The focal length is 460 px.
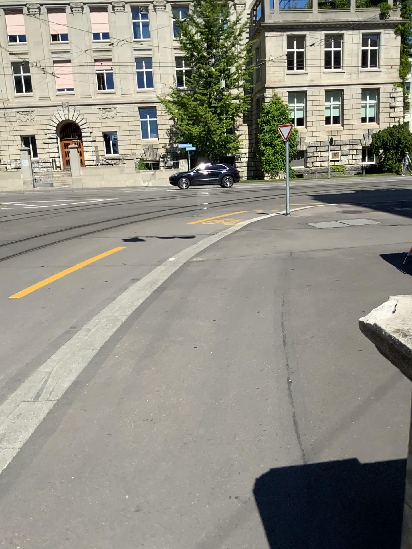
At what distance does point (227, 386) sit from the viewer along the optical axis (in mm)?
2934

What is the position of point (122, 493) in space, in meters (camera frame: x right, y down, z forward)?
(-0.37, 0.97, 2.02)

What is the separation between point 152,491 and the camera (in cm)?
202

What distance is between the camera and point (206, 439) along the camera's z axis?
2369 millimetres

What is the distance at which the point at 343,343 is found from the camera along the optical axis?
3.48 meters

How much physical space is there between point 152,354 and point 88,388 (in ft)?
2.02

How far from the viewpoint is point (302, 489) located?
77.9 inches

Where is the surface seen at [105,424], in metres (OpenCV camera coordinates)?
(-0.58, 0.87, 2.60)

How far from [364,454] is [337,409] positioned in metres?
0.41

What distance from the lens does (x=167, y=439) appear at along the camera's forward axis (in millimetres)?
2395

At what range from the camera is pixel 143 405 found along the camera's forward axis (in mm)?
2781

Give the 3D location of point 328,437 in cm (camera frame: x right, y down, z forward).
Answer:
(62, 84, 233)

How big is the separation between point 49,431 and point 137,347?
3.86ft

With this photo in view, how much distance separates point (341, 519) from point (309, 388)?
107cm

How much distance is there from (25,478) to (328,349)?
2.18 metres

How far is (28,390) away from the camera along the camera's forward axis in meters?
3.08

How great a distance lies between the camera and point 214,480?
2.06m
